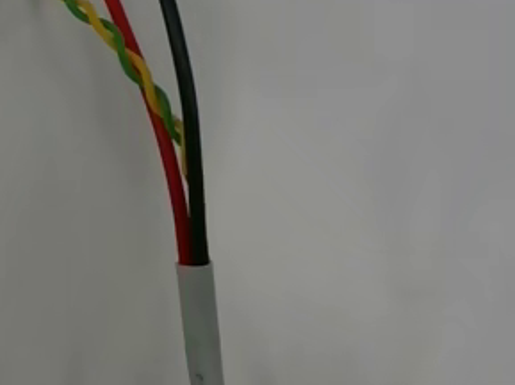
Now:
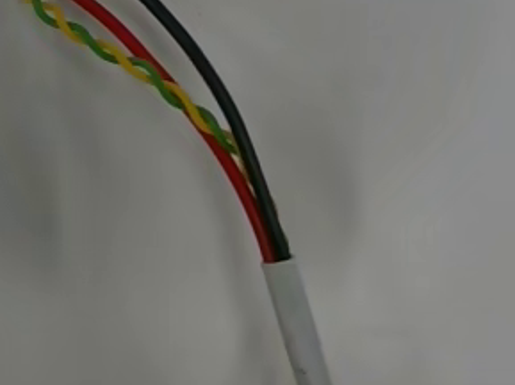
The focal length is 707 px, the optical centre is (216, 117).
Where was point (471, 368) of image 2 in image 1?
[484, 327]
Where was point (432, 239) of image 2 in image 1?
[451, 208]
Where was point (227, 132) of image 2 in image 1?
moved
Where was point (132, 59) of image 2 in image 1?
moved
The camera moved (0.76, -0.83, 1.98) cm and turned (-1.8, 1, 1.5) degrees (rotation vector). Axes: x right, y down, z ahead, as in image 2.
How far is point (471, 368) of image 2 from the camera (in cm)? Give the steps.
Same point in image 1: (484, 327)
Lens distortion: small
Without the rotation = (484, 327) rotated by (1.8, -1, -1.5) degrees = (473, 295)
Parallax in y = 295 - 368 = -73 px
Pixels from centre = 295 - 117 = 178 px
Depth = (focal length · move down - pixels from centre · move ahead) / parallax = (707 · (-0.83) - 178 · 1.98) / (-73) = (-586.81 - 352.44) / (-73) = -939.25 / (-73) = 12.9 cm
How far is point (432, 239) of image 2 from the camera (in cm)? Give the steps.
Same point in image 1: (451, 208)
Lens distortion: small
Without the rotation = (451, 208) rotated by (1.8, -1, -1.5) degrees = (439, 179)
Parallax in y = 179 - 239 = -60 px
Pixels from centre = 179 - 117 = 62 px
Depth = (focal length · move down - pixels from centre · move ahead) / parallax = (707 · (-0.83) - 62 · 1.98) / (-60) = (-586.81 - 122.76) / (-60) = -709.57 / (-60) = 11.8 cm
